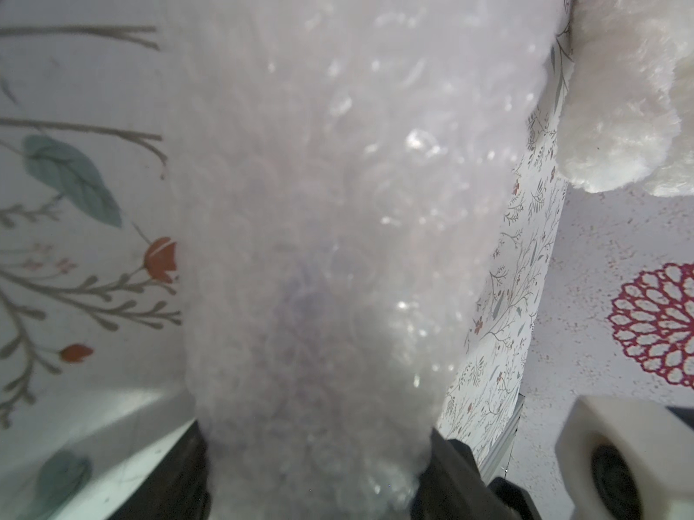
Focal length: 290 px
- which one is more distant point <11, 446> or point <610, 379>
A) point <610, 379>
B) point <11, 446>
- A) point <610, 379>
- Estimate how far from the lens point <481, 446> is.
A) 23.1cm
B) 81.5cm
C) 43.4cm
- C) 43.4cm
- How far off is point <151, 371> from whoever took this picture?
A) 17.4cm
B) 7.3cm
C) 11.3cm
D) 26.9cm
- B) 7.3cm
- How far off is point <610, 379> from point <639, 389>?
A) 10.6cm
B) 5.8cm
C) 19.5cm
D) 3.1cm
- D) 3.1cm
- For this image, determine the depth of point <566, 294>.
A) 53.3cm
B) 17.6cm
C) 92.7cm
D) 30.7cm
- A) 53.3cm
